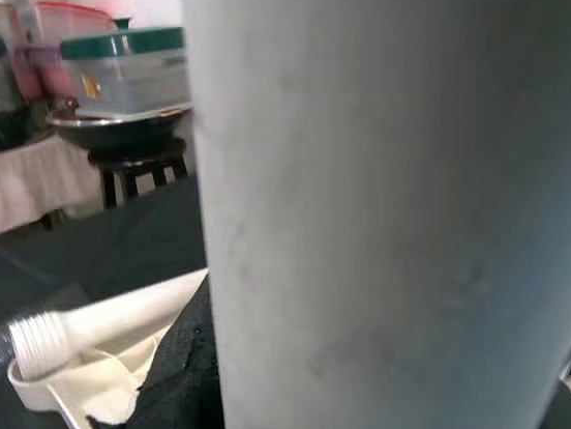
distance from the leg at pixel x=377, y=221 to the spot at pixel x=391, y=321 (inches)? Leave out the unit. 0.5
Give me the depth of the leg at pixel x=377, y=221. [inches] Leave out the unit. 1.9
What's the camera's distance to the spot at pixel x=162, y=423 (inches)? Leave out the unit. 2.4
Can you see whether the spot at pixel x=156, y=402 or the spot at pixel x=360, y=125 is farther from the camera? spot at pixel x=156, y=402
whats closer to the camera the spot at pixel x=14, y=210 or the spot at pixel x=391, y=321 spot at pixel x=391, y=321
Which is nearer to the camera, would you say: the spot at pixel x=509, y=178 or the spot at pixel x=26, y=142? spot at pixel x=509, y=178
